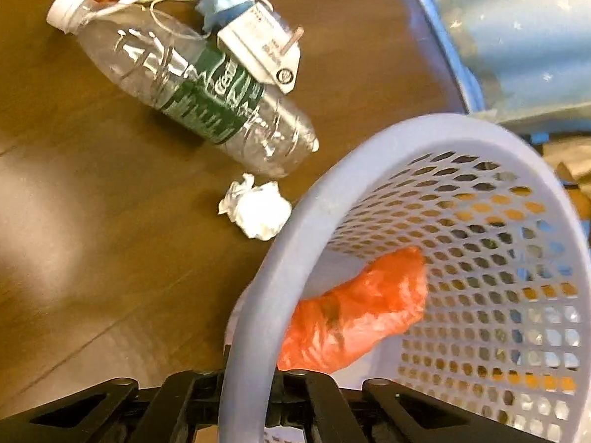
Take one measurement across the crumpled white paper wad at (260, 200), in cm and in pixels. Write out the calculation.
True size ≈ 4.5 cm
Edge pixels: (239, 228), (275, 182)
Apparent size = √((275 − 239)² + (228 − 182)²) = 58 px
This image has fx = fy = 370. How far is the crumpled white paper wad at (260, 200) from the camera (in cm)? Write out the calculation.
Depth = focal length × true size ÷ apparent size = 370 × 4.5 ÷ 58 = 28.7 cm
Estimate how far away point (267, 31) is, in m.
0.219
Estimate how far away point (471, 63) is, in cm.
56.7
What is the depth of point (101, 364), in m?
0.211
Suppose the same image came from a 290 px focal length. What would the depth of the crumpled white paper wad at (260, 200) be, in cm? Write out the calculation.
Depth = focal length × true size ÷ apparent size = 290 × 4.5 ÷ 58 = 22.5 cm
